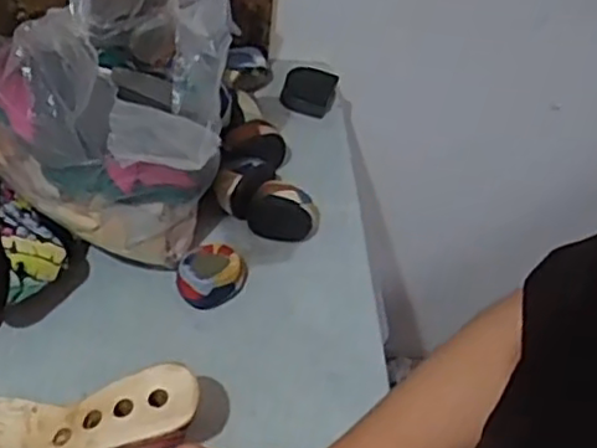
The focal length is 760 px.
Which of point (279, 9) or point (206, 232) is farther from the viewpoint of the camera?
point (279, 9)

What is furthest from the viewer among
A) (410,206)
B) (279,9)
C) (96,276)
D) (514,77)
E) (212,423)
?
(410,206)

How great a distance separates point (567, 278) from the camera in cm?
41.0

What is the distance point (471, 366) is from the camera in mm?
465

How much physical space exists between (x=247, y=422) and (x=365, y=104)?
48.9 centimetres

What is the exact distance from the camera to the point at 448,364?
0.479m

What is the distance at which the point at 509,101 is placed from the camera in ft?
3.249

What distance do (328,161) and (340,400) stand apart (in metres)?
0.287

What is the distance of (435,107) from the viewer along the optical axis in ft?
3.277

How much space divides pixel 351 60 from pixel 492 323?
1.704 feet

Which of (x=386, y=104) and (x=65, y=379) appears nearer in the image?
(x=65, y=379)

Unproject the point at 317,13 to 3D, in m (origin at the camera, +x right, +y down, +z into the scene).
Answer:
(0.018, -0.228, 0.853)

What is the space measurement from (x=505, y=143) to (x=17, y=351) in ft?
2.277

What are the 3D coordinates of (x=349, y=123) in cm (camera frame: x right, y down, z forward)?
(6.4, -12.9, 101.8)

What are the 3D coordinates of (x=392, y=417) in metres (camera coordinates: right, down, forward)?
(0.060, 0.125, 0.492)

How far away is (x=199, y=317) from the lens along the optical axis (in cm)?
70.9

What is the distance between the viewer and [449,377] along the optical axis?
47.2 centimetres

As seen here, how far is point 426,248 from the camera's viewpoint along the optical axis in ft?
3.964

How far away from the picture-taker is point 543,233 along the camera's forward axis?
119.3cm

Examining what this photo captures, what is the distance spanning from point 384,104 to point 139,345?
1.559ft

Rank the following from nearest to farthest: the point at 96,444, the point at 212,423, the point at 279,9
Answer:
the point at 96,444 < the point at 212,423 < the point at 279,9

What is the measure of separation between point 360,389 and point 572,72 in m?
0.506

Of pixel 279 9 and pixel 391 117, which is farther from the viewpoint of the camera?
pixel 391 117
